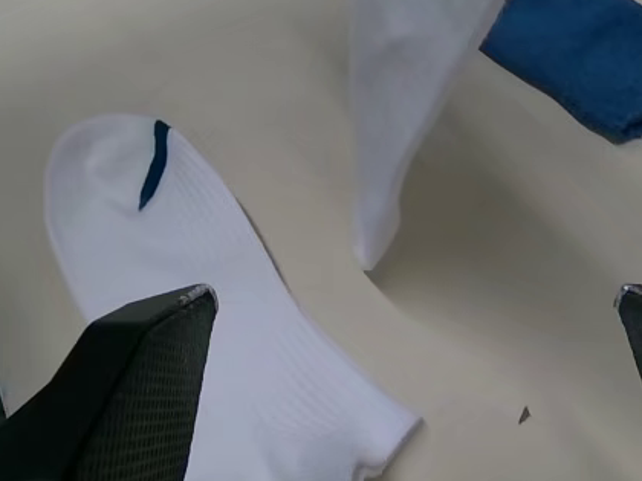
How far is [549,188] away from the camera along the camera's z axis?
26.3 centimetres

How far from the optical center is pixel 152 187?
29.2cm

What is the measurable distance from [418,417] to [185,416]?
0.140 meters

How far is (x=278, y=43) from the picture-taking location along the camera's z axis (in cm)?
34.6

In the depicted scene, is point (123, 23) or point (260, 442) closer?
point (260, 442)

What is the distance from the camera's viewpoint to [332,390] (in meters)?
0.223

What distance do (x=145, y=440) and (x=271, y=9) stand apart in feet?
1.095

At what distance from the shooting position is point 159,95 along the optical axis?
13.14 inches

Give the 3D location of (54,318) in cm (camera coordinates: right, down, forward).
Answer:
(-11.2, 3.3, 26.1)

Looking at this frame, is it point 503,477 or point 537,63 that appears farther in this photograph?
point 537,63

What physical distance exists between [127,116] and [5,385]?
14.6cm

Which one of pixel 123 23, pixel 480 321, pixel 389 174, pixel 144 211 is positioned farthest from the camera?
pixel 123 23

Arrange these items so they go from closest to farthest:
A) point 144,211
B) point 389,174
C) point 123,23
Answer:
point 389,174
point 144,211
point 123,23

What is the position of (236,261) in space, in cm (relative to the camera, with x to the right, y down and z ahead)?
(-3.6, 0.9, 26.4)

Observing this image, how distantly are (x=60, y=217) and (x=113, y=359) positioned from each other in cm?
24.3

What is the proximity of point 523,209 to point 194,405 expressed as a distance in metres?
0.200

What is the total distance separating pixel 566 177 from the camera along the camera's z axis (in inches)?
10.45

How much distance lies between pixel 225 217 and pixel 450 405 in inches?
5.15

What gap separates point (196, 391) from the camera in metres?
0.097

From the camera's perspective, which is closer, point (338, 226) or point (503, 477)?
point (503, 477)

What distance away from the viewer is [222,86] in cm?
33.1

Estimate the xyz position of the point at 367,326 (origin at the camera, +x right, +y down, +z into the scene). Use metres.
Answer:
(0.019, 0.034, 0.238)

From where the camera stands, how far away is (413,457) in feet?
0.677
